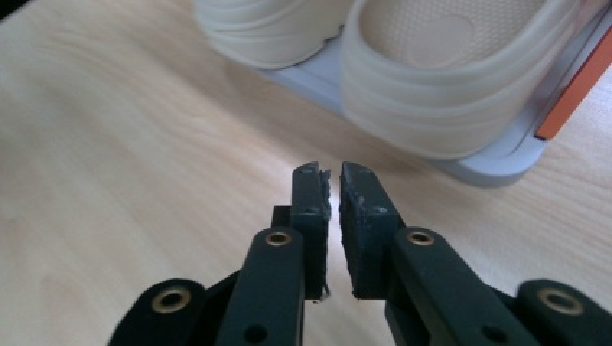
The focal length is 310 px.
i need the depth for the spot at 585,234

Roughly 13cm

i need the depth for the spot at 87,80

Roughly 26cm

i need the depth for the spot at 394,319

Roughly 7cm

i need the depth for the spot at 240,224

Roughly 17cm

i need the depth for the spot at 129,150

Roughly 21cm

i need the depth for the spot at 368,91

Roughly 13cm

